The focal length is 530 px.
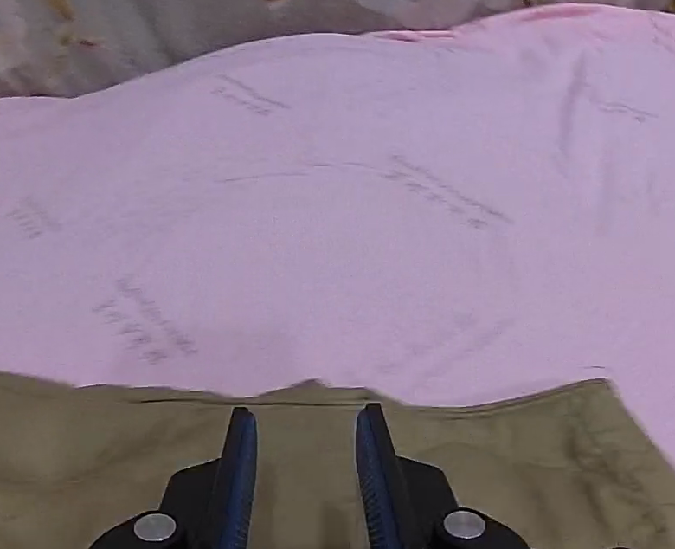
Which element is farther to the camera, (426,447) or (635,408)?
(635,408)

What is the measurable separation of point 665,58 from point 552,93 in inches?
8.01

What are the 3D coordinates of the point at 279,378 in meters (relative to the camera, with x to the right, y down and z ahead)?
(-0.029, 0.052, 0.264)

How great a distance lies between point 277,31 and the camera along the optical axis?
0.610m

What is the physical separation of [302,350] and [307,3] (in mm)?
474

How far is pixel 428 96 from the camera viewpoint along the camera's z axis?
0.472m

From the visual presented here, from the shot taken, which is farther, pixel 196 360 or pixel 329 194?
pixel 329 194

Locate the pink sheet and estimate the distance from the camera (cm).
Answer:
[388, 231], 34.6 cm

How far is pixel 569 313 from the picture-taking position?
0.898ft

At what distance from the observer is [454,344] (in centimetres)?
26.9

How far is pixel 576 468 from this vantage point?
0.485 feet

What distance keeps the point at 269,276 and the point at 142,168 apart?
209 mm

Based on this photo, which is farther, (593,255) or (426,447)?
(593,255)

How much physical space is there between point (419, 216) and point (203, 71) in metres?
0.345

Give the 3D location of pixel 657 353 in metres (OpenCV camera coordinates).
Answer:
(0.168, 0.040, 0.244)

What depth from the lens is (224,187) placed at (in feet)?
1.368

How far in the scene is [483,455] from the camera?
15.2 centimetres

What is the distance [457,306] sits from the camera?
289 millimetres
